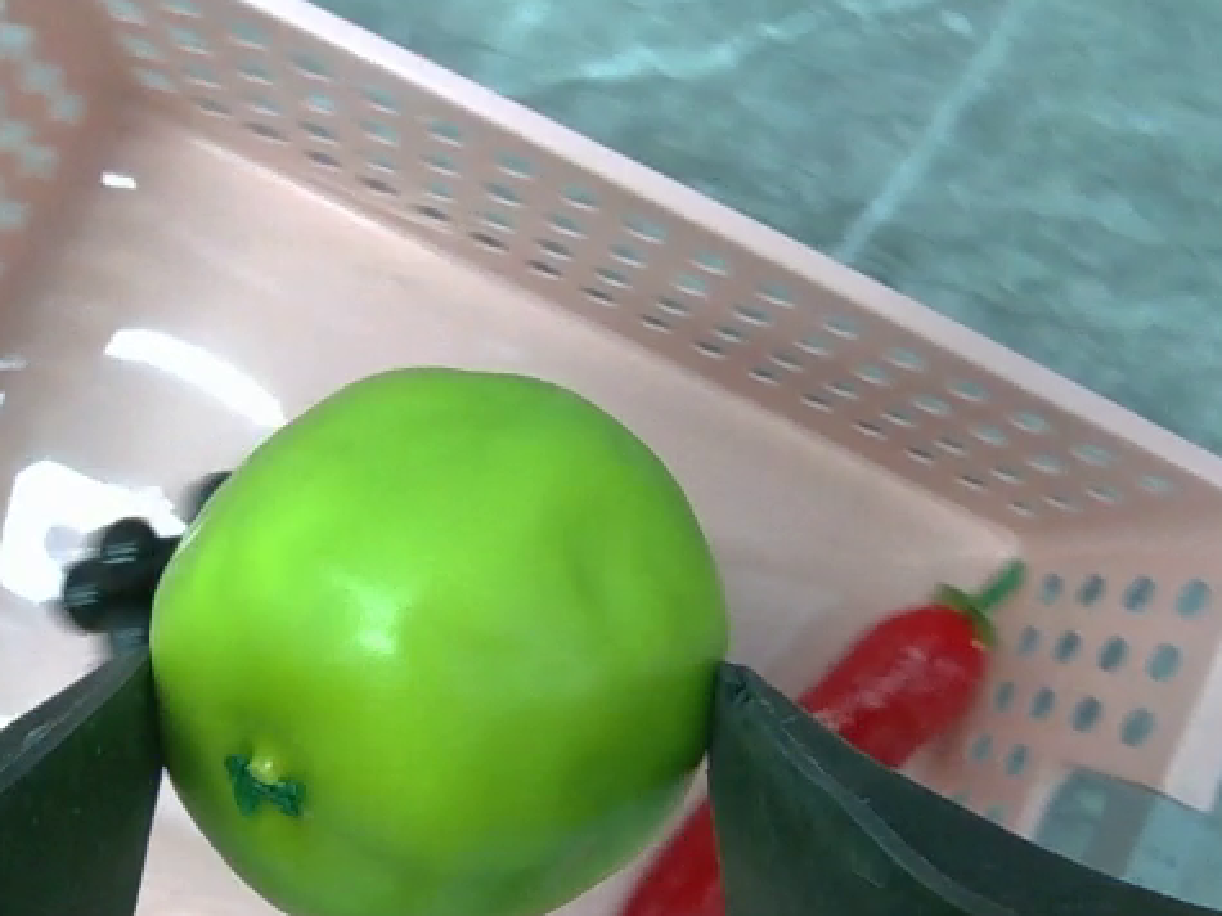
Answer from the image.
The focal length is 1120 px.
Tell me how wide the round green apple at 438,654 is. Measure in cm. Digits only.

7.4

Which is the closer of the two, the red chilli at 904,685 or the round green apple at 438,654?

round green apple

